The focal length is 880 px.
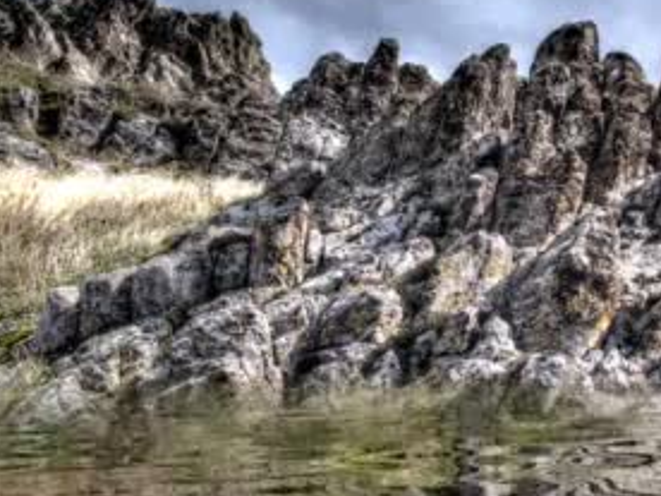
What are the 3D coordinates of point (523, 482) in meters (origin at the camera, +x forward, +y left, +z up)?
(2.49, -0.56, -0.69)

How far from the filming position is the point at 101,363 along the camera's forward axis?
244 inches

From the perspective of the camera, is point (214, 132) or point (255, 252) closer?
point (255, 252)

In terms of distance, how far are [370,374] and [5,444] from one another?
2473 millimetres

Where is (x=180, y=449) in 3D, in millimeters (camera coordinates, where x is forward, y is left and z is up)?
(3568, 592, -809)

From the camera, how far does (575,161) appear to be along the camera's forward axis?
26.3ft

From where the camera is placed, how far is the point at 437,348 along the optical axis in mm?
6006

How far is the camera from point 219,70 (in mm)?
71658

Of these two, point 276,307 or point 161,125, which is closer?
point 276,307

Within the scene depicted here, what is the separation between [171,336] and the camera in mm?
6549

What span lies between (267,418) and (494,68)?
7106mm

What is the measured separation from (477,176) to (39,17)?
184 feet

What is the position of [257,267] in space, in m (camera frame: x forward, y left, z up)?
(7.42, 0.59, -0.17)

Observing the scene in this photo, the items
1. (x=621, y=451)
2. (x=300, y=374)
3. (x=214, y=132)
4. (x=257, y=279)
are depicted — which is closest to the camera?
(x=621, y=451)

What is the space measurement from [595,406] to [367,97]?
2435 cm

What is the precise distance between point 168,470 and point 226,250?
4.62 meters

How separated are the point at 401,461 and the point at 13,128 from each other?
42.4 metres

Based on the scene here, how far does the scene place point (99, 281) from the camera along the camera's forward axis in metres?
7.20

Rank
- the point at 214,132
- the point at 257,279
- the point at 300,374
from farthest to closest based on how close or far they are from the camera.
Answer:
the point at 214,132 > the point at 257,279 > the point at 300,374

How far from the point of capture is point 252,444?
11.7 ft

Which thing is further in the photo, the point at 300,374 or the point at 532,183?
the point at 532,183

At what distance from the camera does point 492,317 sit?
20.1 ft

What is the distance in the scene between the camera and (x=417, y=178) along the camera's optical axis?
9.45 meters
